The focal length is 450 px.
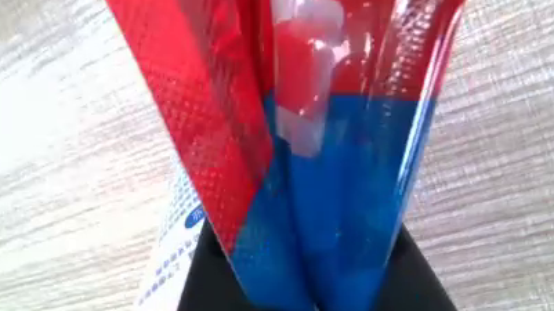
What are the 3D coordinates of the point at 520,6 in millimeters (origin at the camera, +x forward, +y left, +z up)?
(150, -78, 48)

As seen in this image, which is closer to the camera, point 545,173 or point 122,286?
point 545,173

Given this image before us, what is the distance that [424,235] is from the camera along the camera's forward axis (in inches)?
7.14

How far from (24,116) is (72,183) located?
1.61 inches

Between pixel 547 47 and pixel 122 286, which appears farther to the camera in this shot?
pixel 122 286

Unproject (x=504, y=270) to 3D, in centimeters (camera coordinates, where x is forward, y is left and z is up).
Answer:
(17.3, -8.4, -4.3)

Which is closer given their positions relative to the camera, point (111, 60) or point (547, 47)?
point (547, 47)

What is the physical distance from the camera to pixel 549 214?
164 mm

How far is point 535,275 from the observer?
0.561 feet

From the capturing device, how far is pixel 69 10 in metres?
0.191

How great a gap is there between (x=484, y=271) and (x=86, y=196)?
0.178 metres

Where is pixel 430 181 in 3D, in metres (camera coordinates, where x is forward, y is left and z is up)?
(0.172, -0.057, -0.010)

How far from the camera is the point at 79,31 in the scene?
193mm

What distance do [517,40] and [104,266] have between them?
204 mm

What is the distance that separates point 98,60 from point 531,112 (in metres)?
0.170

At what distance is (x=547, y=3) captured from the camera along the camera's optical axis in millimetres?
148

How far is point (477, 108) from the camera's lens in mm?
161

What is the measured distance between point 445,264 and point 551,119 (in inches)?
2.54

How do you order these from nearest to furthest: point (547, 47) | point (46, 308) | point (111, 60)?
1. point (547, 47)
2. point (111, 60)
3. point (46, 308)

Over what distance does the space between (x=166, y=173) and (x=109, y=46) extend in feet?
0.199

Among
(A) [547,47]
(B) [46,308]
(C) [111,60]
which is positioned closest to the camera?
(A) [547,47]

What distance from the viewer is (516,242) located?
17.0 cm

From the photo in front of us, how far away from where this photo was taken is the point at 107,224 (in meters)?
0.217
